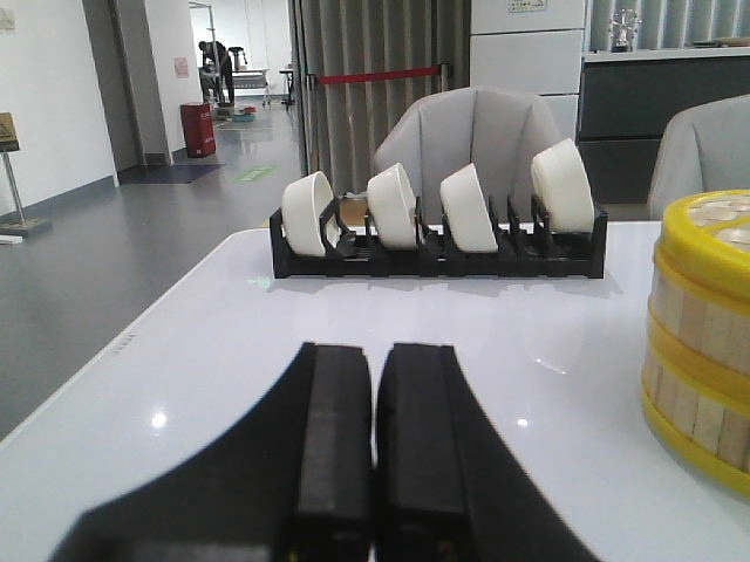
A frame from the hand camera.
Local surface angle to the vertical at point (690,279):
0 degrees
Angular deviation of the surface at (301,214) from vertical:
17 degrees
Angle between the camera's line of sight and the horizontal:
22 degrees
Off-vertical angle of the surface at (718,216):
78 degrees
